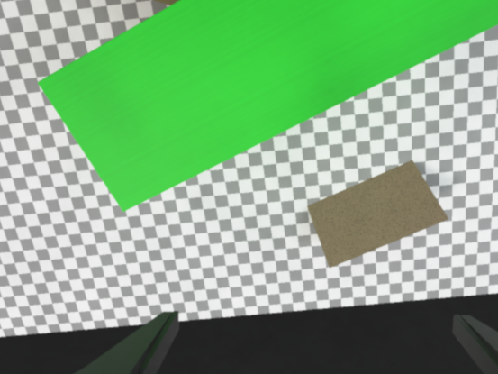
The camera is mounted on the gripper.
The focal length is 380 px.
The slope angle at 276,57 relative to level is 0°.
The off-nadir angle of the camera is 19°.
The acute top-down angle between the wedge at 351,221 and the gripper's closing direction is 26°.
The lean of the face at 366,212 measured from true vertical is 40°.
